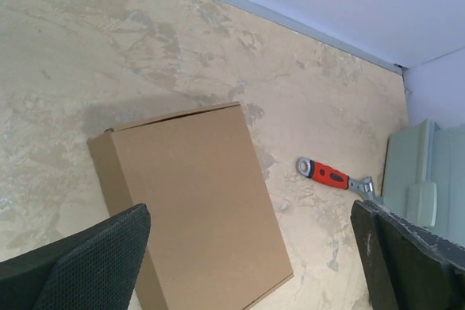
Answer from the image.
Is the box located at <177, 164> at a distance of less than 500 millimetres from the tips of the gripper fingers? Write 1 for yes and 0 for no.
1
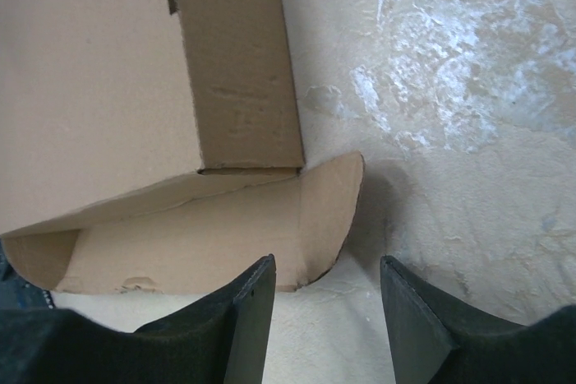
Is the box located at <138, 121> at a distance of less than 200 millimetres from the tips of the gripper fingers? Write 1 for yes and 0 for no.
1
